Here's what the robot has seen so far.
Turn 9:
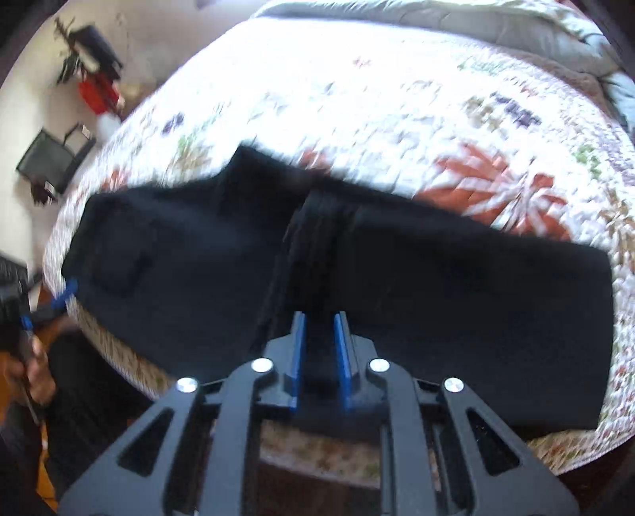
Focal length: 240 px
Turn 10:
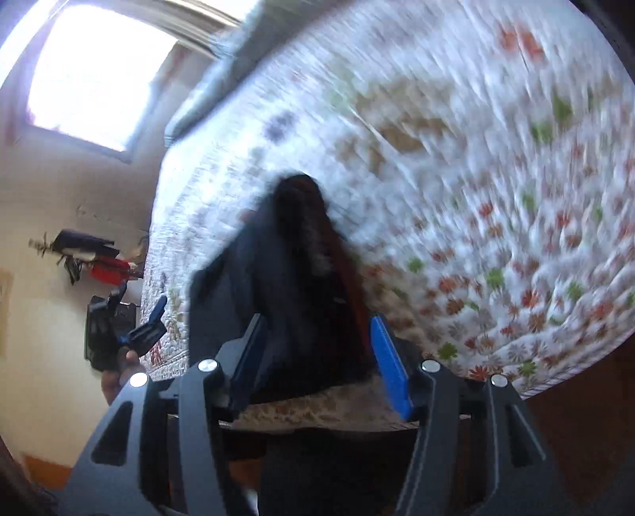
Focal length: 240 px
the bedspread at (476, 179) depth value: 5.2 inches
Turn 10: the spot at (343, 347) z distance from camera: 6.2 inches
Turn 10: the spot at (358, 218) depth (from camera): 7.6 inches
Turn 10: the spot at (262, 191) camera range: 12.3 inches
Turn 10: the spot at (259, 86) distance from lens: 18.8 inches
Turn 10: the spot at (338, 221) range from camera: 8.2 inches
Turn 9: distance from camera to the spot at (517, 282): 5.8 inches
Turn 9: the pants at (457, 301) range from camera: 6.1 inches
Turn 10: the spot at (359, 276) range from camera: 7.3 inches
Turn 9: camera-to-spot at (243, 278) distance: 7.6 inches
